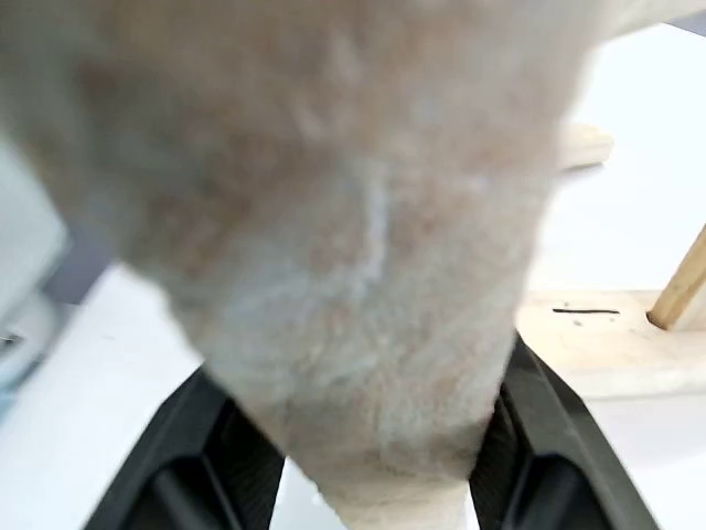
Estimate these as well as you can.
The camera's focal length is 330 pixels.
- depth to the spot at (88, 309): 24.0 cm
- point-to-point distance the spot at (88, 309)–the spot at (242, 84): 27.6 cm
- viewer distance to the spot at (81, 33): 3.7 cm
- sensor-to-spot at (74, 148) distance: 4.2 cm
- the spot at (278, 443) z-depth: 6.1 cm
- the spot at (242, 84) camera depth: 4.0 cm
